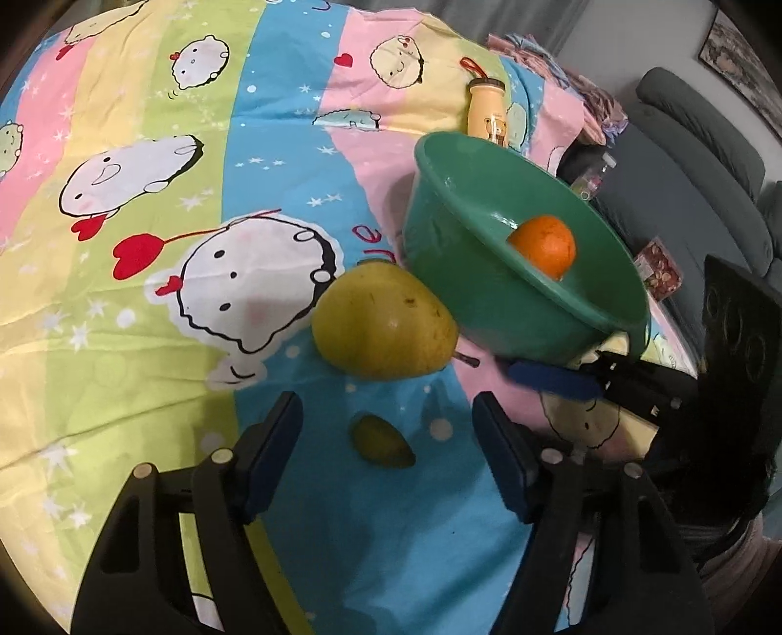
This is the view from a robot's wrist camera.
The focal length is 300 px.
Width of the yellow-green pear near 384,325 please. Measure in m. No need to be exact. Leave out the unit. 0.06
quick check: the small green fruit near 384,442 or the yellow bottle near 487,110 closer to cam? small green fruit
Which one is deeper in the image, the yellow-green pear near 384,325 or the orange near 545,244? orange
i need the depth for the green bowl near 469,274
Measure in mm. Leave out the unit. 143
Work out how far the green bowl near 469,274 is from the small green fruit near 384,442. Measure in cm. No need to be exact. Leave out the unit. 9
